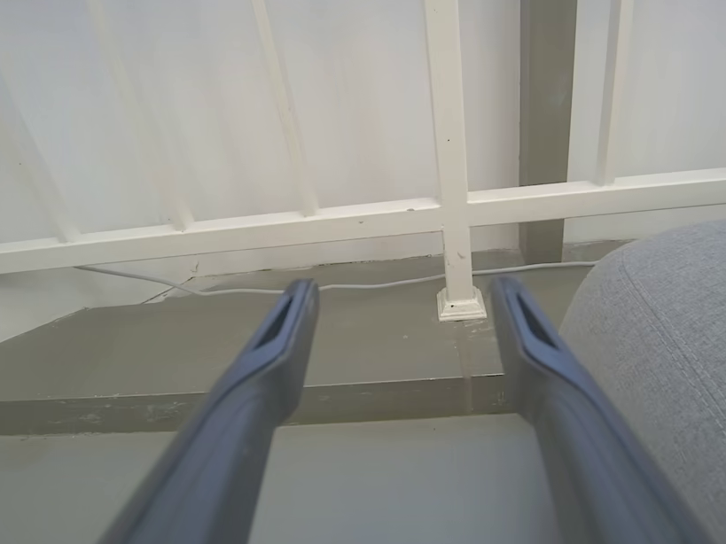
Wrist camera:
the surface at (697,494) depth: 7.1 inches
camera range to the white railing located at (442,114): 20.6 inches
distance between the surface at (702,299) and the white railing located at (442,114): 14.6 inches
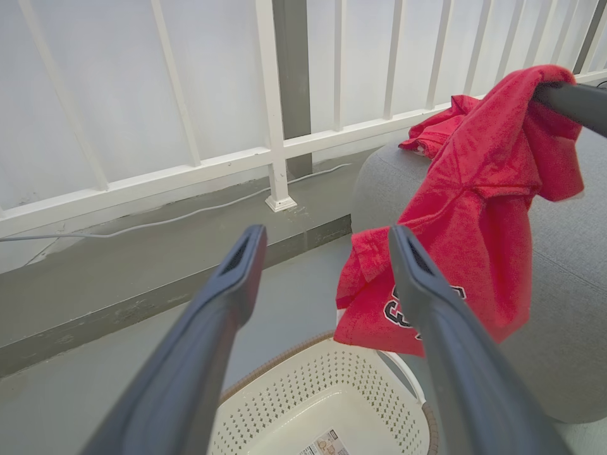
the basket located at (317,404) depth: 21.6 inches
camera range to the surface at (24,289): 27.1 inches
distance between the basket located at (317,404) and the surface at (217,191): 27.6 inches
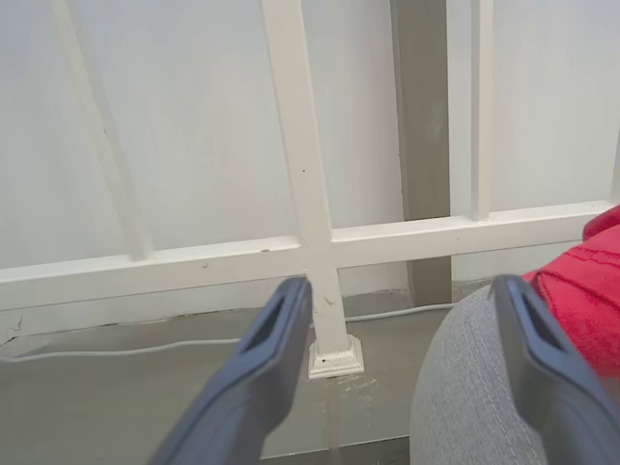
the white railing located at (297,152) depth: 20.2 inches
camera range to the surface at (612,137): 27.7 inches
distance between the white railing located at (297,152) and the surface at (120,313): 21.2 inches
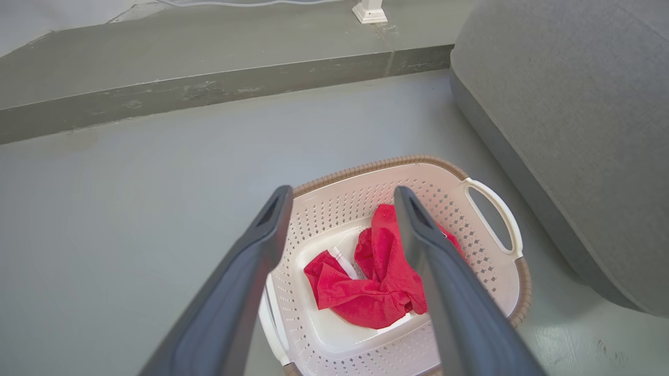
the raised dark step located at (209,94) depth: 20.7 inches
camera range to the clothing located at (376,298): 13.0 inches
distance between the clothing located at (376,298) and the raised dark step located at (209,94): 19.5 inches
